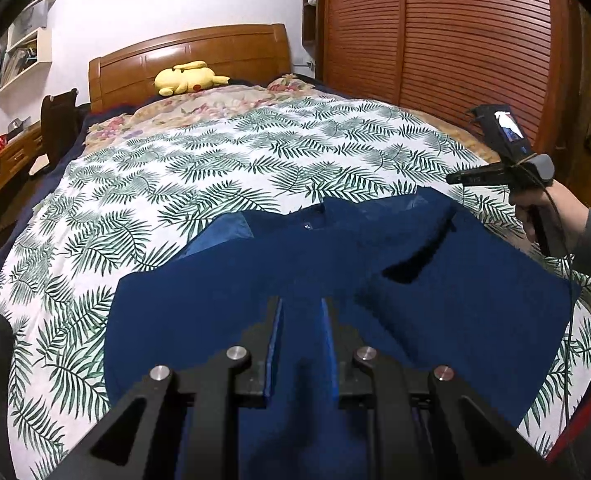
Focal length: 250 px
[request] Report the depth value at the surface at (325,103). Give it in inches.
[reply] about 33.2 inches
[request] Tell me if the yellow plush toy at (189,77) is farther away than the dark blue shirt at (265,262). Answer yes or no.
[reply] yes
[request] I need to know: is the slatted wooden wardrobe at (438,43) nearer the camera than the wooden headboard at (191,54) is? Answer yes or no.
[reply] yes
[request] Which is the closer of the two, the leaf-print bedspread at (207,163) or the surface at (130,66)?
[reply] the leaf-print bedspread at (207,163)
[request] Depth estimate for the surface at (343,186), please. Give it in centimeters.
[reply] about 43.6 centimeters
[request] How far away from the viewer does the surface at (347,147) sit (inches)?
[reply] about 22.2 inches
